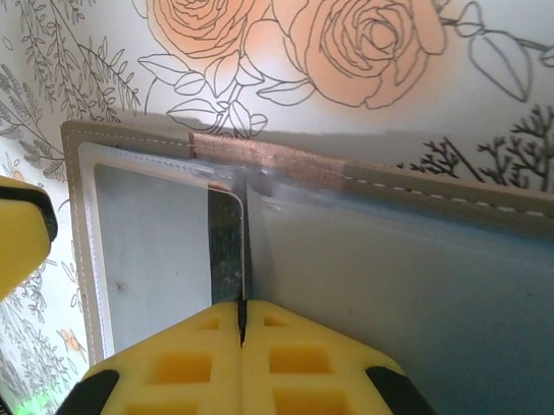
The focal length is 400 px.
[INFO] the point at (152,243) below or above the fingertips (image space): above
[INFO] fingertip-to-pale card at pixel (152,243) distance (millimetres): 36
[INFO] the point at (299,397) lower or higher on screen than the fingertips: lower
